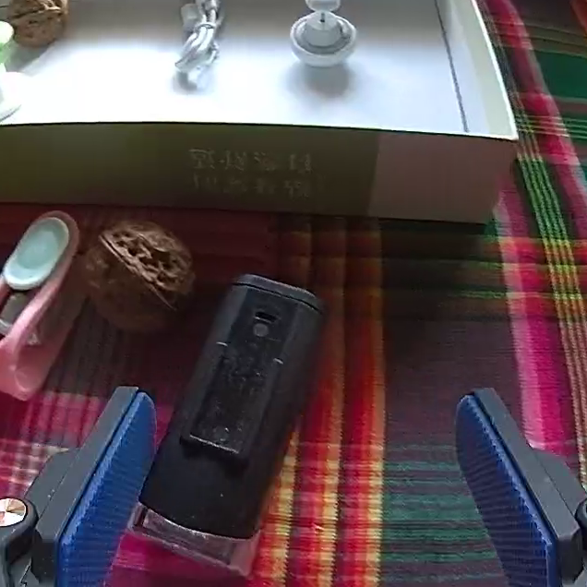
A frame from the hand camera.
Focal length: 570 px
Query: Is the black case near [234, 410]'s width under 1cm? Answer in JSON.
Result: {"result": false}
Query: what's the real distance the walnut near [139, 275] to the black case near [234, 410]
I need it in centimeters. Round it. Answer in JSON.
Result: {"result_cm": 4}
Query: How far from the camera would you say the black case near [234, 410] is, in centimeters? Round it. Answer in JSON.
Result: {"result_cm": 11}
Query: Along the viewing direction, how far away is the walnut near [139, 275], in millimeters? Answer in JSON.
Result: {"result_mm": 132}
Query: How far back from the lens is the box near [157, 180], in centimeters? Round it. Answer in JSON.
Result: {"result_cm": 16}
